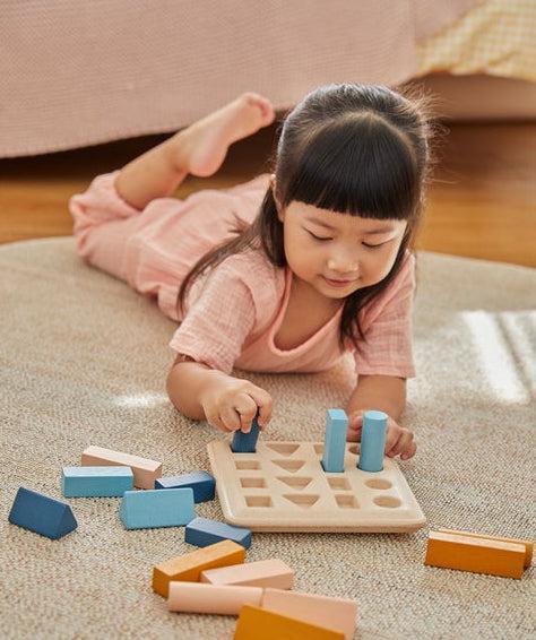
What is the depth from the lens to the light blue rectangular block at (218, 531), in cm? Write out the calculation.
Edge pixels: (184, 530), (251, 540)
Actual size across the view ≈ 5.9 cm
Size in pixels = √((251 - 184)² + (540 - 530)²) = 68 px
Focal length ≈ 2050 px
Distance from the camera = focal length × actual size / size in pixels = 2050 × 5.9 / 68 = 177.9 cm
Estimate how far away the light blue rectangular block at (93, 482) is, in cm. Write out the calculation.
Edge pixels: (61, 482), (134, 481)
Actual size across the view ≈ 6.5 cm
Size in pixels = √((134 - 61)² + (482 - 481)²) = 73 px
Distance from the camera = focal length × actual size / size in pixels = 2050 × 6.5 / 73 = 182.5 cm
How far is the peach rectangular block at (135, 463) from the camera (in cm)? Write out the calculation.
Edge pixels: (81, 455), (159, 477)
Actual size across the view ≈ 7.5 cm
Size in pixels = √((159 - 81)² + (477 - 455)²) = 81 px
Distance from the camera = focal length × actual size / size in pixels = 2050 × 7.5 / 81 = 189.8 cm
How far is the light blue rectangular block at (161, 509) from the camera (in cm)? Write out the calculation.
Edge pixels: (119, 511), (195, 507)
Actual size across the view ≈ 6.6 cm
Size in pixels = √((195 - 119)² + (511 - 507)²) = 76 px
Distance from the camera = focal length × actual size / size in pixels = 2050 × 6.6 / 76 = 178.0 cm
